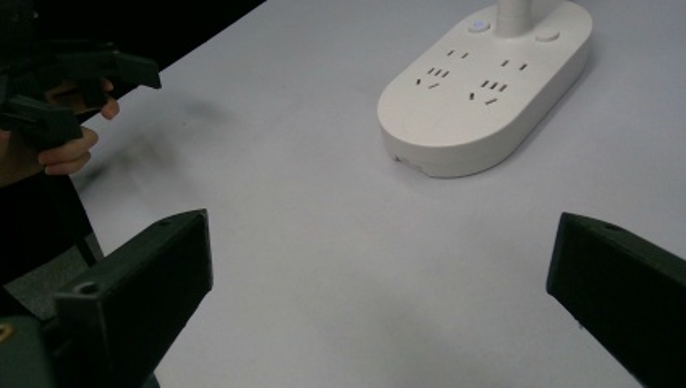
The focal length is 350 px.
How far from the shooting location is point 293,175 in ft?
0.93

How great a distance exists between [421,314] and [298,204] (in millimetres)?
121

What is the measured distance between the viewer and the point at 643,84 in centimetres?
22.6

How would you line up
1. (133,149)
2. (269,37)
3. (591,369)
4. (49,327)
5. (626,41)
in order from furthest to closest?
(269,37) > (133,149) > (626,41) > (591,369) > (49,327)

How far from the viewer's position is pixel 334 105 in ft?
1.06

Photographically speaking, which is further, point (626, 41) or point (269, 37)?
point (269, 37)

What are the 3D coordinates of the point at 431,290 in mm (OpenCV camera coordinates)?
(47, 52, 188)

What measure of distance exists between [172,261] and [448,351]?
14.0 centimetres

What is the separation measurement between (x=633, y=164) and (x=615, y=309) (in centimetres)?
16.5

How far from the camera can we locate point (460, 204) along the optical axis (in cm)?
21.5

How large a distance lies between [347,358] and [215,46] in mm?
492

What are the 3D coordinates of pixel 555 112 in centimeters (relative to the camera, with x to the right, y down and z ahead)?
(14.4, -5.5, 23.5)

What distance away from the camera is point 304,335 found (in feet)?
0.64

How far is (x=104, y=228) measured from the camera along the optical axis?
1.065ft

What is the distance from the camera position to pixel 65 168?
339mm

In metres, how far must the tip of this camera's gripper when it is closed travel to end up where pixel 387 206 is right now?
0.12

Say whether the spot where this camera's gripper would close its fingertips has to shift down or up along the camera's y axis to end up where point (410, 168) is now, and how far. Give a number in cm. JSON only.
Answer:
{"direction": "up", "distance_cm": 2.4}

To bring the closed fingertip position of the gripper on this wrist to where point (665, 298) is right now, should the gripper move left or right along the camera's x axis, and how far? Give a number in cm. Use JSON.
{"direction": "right", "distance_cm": 5.0}

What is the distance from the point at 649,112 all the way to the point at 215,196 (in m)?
0.31

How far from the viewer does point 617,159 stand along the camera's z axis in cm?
19.9

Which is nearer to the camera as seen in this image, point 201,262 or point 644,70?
point 201,262

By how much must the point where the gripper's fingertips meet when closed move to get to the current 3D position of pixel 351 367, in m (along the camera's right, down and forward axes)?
(-0.004, 0.081, 0.064)

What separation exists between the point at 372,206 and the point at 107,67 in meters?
0.28

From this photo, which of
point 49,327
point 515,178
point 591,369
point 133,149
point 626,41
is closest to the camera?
point 49,327

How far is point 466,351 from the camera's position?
0.538 feet

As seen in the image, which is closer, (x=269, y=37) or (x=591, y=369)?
(x=591, y=369)

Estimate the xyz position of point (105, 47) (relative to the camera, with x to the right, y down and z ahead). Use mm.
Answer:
(-221, -136, 326)
